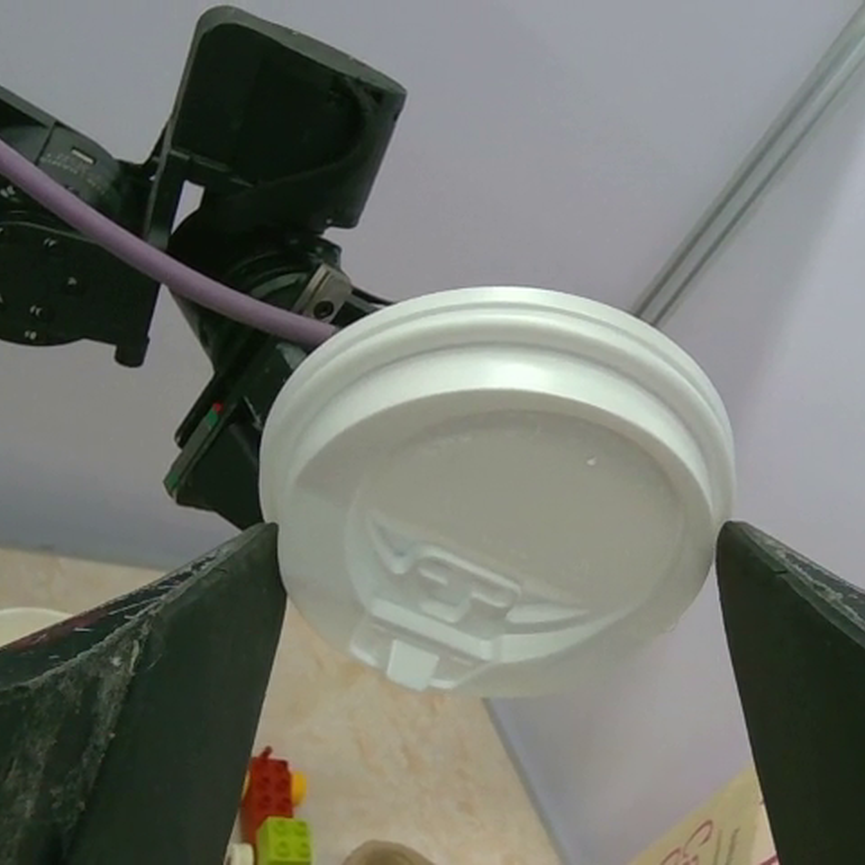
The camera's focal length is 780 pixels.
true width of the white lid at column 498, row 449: 8.2 centimeters
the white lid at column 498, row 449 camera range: 12.6 centimeters
